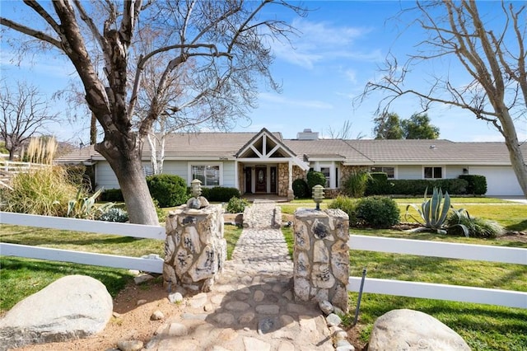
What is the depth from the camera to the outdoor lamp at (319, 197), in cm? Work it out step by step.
Edge pixels: (318, 184), (318, 210)
True size across the view ≈ 39.0 cm
Apparent size = 210 − 184 = 26 px
Focal length ≈ 270 px
Distance = focal length × true size / apparent size = 270 × 39.0 / 26 = 405.0 cm
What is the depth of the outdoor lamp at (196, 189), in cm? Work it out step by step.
Edge pixels: (195, 178), (196, 197)
True size across the view ≈ 30.5 cm
Apparent size = √((196 − 195)² + (197 − 178)²) = 19 px
Distance = focal length × true size / apparent size = 270 × 30.5 / 19 = 433.4 cm
